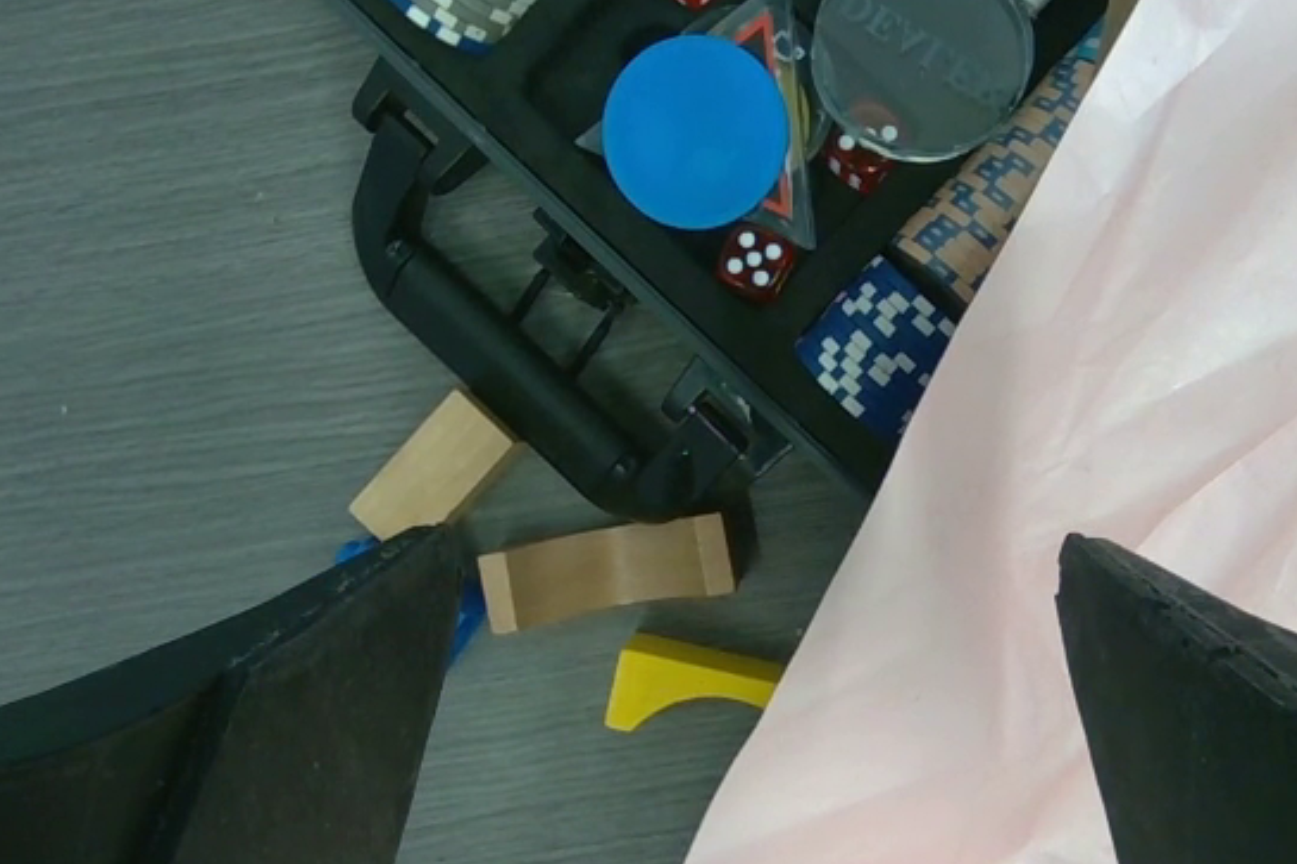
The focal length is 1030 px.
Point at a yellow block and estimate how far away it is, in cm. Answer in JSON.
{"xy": [672, 672], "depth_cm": 31.1}
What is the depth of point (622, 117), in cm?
27.2
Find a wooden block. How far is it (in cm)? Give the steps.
Position in the image: (581, 574)
Edges: (485, 593), (727, 550)
Apparent size = √((727 − 485)² + (593 − 550)²) = 246 px
Physical size ≈ 7.5 cm
Distance from the camera = focal length × physical size / apparent size = 1030 × 7.5 / 246 = 31.4 cm
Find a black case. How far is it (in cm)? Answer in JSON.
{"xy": [460, 113], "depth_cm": 27.8}
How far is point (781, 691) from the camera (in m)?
0.217
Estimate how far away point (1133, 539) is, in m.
0.260
